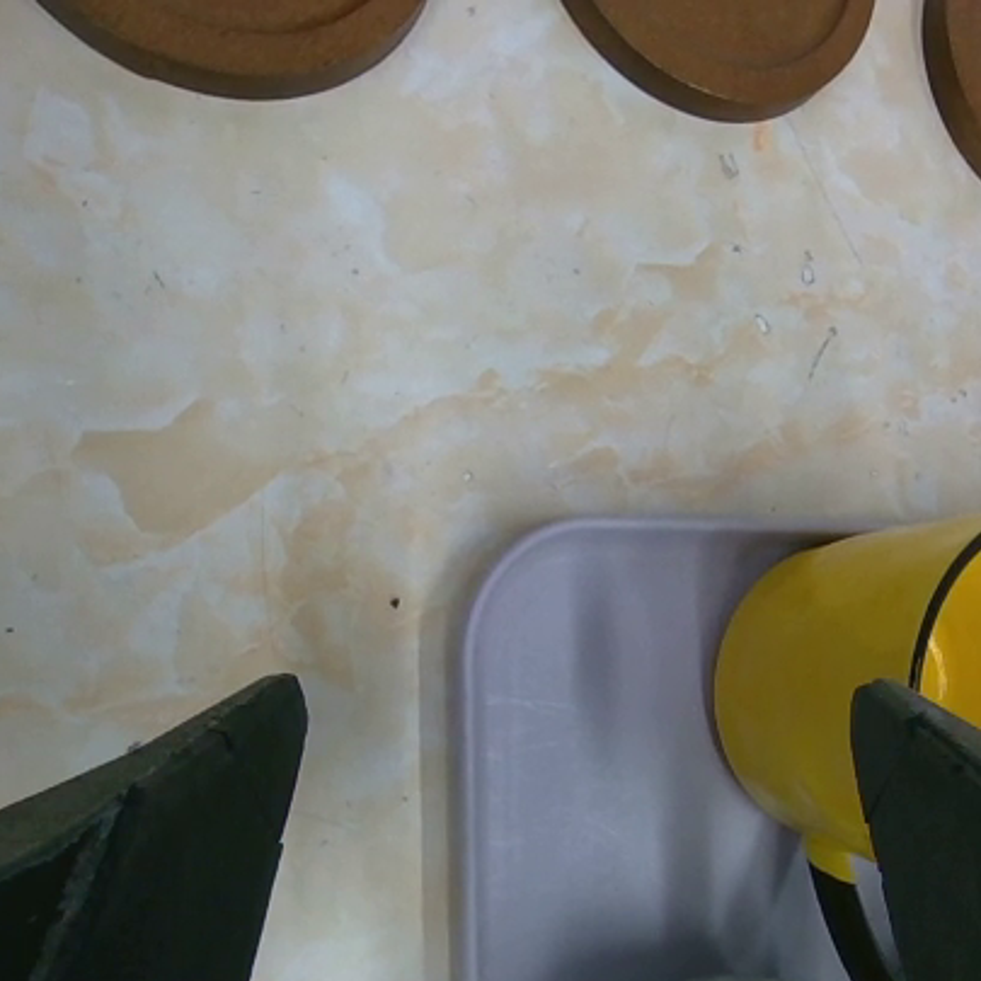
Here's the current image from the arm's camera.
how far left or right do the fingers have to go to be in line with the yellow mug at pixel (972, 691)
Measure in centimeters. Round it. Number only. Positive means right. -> 11
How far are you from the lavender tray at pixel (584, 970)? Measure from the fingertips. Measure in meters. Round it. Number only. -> 0.12
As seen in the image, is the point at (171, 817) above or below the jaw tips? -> below
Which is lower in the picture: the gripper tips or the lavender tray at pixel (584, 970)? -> the lavender tray at pixel (584, 970)
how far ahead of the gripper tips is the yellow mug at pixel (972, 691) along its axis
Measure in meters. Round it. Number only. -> 0.07
